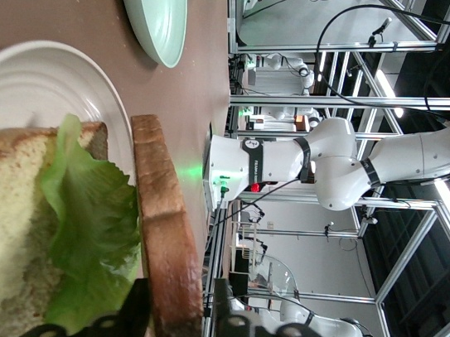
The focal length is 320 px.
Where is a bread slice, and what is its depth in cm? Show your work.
Location: (171, 266)
Edges: (142, 244), (194, 240)
Size in pixels = sqrt((194 - 142)**2 + (244 - 240)**2) = 52 px
Actual size ~ 1.9 cm
Distance from the camera = focal length * actual size / size in pixels = 320 * 1.9 / 52 = 11.7 cm
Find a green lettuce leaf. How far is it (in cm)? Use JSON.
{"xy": [94, 246], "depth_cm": 18.0}
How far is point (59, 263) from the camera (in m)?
0.172
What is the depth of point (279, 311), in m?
1.571
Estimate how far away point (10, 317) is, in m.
0.139
